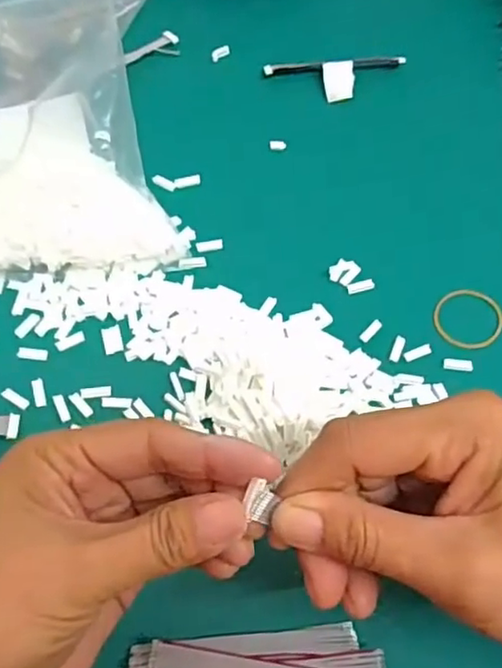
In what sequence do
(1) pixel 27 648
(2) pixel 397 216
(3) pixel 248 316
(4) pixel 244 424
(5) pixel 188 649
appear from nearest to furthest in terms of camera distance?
1. (1) pixel 27 648
2. (5) pixel 188 649
3. (4) pixel 244 424
4. (3) pixel 248 316
5. (2) pixel 397 216

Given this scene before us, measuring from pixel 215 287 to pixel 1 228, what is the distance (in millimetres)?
111

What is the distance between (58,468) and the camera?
20.1 cm

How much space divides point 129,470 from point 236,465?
3.7cm

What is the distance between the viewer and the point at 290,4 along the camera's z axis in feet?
1.408

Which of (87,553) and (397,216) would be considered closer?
(87,553)

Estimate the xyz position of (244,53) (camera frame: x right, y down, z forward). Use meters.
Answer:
(-0.004, -0.182, 0.412)

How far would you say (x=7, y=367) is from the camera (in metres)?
0.305

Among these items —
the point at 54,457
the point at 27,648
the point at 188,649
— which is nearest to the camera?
the point at 27,648

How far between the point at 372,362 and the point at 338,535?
0.440ft

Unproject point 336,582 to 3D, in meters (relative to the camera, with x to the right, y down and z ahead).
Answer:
(0.027, 0.079, 0.193)

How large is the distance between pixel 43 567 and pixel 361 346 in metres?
0.186

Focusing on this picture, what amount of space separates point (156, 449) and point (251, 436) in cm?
8.6

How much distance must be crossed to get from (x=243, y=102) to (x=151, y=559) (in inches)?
11.69

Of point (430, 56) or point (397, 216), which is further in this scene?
point (430, 56)

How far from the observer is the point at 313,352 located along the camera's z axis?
304 millimetres

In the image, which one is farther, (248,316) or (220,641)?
(248,316)

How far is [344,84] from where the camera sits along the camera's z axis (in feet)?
1.284

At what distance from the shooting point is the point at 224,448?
196 mm

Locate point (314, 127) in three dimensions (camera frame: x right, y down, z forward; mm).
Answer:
(39, -126, 383)

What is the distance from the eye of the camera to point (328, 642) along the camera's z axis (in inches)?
9.42

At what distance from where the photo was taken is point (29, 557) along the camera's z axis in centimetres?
17.4

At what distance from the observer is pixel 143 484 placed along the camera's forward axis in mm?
219
